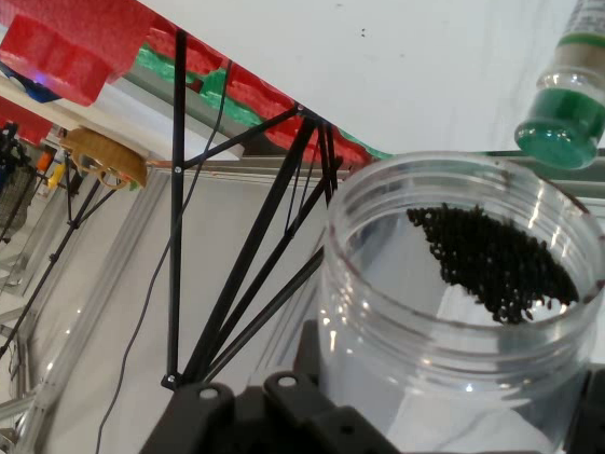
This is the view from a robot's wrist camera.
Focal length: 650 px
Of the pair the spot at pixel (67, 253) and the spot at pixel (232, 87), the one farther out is the spot at pixel (67, 253).
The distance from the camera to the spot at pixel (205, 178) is 2.20 m.
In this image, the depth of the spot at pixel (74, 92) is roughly 0.76 m.
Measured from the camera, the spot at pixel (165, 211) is 2.61 m away.
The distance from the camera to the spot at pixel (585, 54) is 0.29 m.
